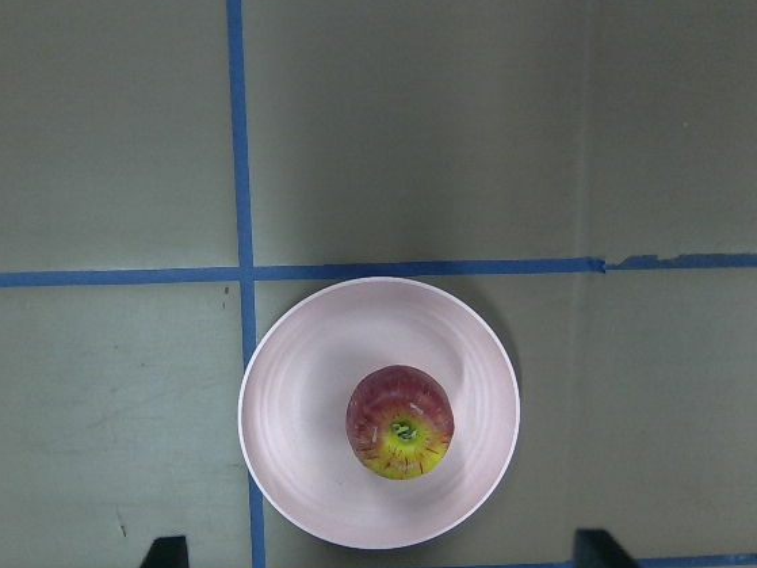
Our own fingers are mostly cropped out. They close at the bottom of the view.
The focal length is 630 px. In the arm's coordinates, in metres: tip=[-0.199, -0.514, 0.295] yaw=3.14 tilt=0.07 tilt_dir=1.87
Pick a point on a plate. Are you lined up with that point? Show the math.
Plate: at (355, 327)
Spot straight below the gripper: (336, 331)
Error right in the picture ≈ 0.014 m
Error up in the picture ≈ 0.003 m
Picture right, in the arm's axes = (cos(yaw), sin(yaw)) = (cos(3.14), sin(3.14)) = (-1.000, 0.002)
Picture up, in the arm's axes = (-sin(yaw), cos(yaw)) = (-0.002, -1.000)
Move = error right × picture right + error up × picture up = 0.014 × (-1.000, 0.002) + 0.003 × (-0.002, -1.000) = (-0.014, -0.003) m
New position = tip + move = (-0.199, -0.514) + (-0.014, -0.003) = (-0.213, -0.517) m
Length of the move = √((-0.014)² + (-0.003)²) = 0.014 m
Lined up (within 0.02 m)? 0.014 < 0.02, so yes
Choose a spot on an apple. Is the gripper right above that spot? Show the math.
Apple: at (400, 415)
Spot straight below the gripper: (336, 331)
Error right in the picture ≈ 0.038 m
Error up in the picture ≈ -0.043 m
Picture right, in the arm's axes = (cos(yaw), sin(yaw)) = (cos(3.14), sin(3.14)) = (-1.000, 0.002)
Picture up, in the arm's axes = (-sin(yaw), cos(yaw)) = (-0.002, -1.000)
Move = error right × picture right + error up × picture up = 0.038 × (-1.000, 0.002) + (-0.043) × (-0.002, -1.000) = (-0.038, 0.043) m
New position = tip + move = (-0.199, -0.514) + (-0.038, 0.043) = (-0.237, -0.471) m
Length of the move = √((-0.038)² + 0.043²) = 0.057 m
Lined up (within 0.02 m)? 0.057 ≥ 0.02, so no
